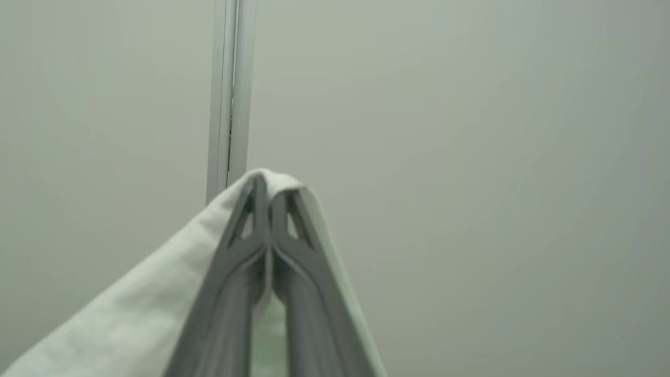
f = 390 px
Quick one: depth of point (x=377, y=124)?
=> Approximately 0.674 metres
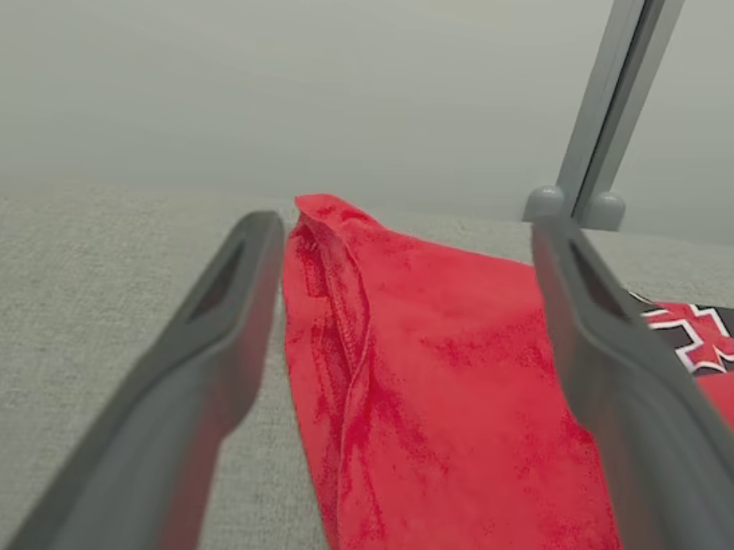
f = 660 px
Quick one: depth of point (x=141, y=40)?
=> Approximately 0.613 metres
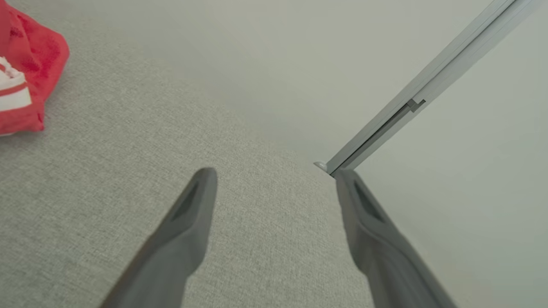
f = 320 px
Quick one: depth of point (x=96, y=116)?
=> Approximately 0.264 metres
